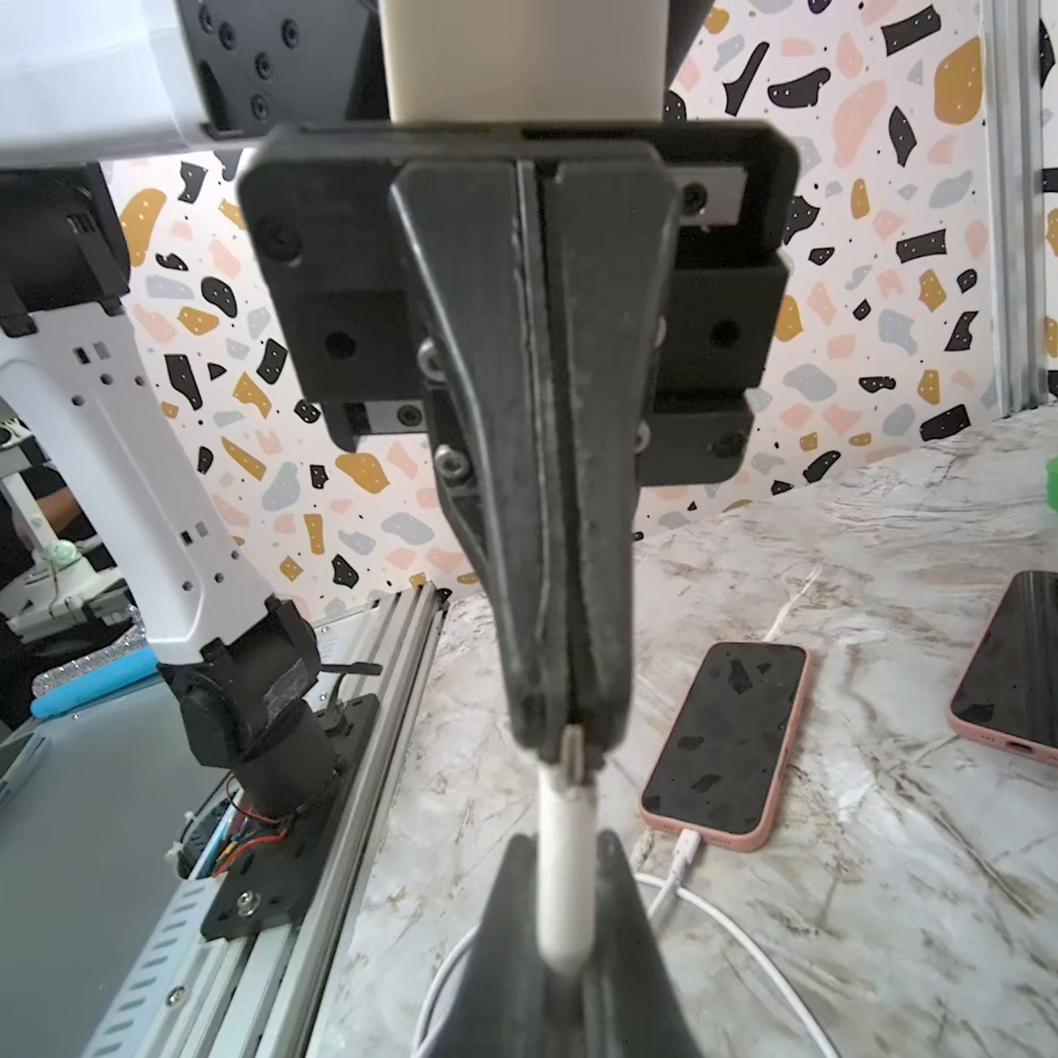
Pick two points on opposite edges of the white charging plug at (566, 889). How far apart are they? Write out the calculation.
Actual size ≈ 2.7 cm
Edges: (565, 978), (568, 726)
Size in the image = √((568 − 565)² + (978 − 726)²) = 252 px
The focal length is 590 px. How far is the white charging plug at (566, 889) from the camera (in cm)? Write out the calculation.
Distance = focal length × actual size / size in the image = 590 × 2.7 / 252 = 6.3 cm
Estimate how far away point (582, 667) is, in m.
0.064
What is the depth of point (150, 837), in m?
0.482
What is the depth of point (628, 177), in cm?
9.1
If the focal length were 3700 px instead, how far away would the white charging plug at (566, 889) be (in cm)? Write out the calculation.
Distance = focal length × actual size / size in the image = 3700 × 2.7 / 252 = 39.6 cm
